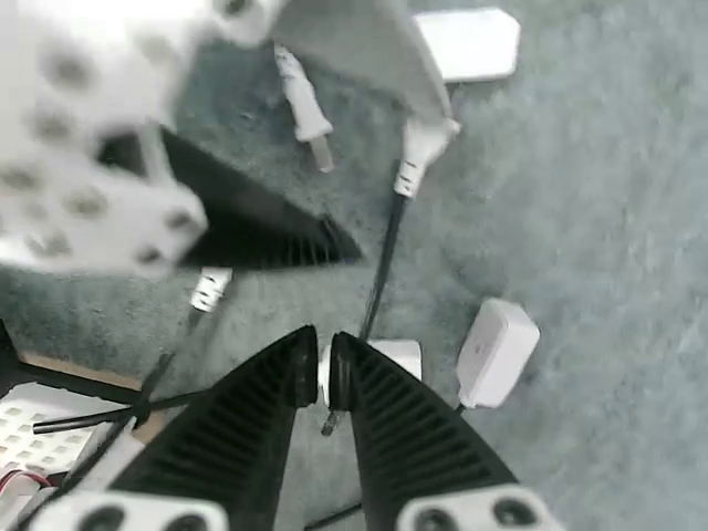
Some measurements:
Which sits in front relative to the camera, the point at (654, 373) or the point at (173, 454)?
Of the point at (654, 373) and the point at (173, 454), the camera is closer to the point at (173, 454).
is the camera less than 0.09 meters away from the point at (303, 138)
No.
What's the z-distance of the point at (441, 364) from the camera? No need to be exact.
The depth of the point at (441, 364) is 0.27 meters.
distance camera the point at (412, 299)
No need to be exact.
The point at (412, 299) lies at roughly 0.25 meters from the camera.
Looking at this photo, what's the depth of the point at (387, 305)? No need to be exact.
The camera depth at the point at (387, 305) is 0.25 meters.
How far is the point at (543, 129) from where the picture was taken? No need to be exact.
The point at (543, 129) appears at a camera distance of 0.23 meters.
